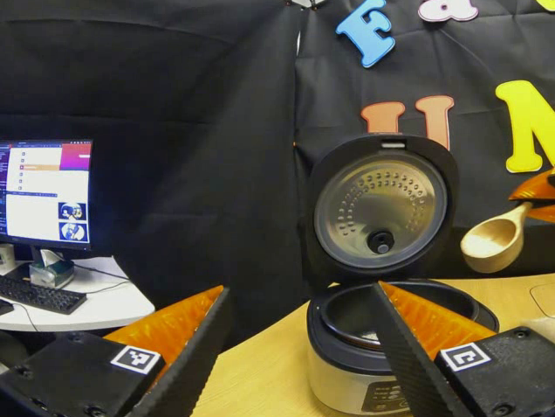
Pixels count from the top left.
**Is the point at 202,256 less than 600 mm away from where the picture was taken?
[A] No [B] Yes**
[A] No

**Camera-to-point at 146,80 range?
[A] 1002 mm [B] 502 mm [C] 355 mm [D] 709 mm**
[D] 709 mm

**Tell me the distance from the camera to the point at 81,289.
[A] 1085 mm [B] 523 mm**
[B] 523 mm

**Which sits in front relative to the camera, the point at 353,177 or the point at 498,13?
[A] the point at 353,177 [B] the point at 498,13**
[A] the point at 353,177

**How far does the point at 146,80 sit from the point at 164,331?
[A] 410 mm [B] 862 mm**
[B] 862 mm

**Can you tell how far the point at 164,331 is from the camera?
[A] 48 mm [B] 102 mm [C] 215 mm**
[B] 102 mm

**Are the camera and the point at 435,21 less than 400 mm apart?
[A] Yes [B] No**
[B] No

